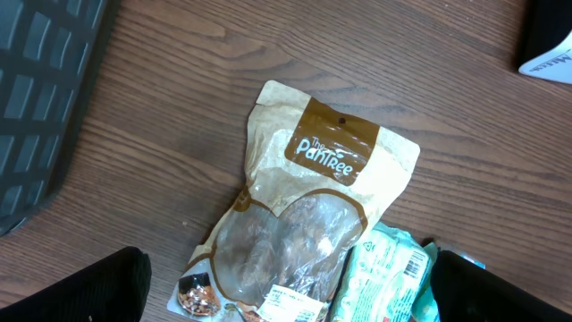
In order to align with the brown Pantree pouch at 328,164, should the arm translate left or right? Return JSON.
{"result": "right"}
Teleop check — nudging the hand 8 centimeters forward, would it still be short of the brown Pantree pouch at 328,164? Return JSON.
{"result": true}
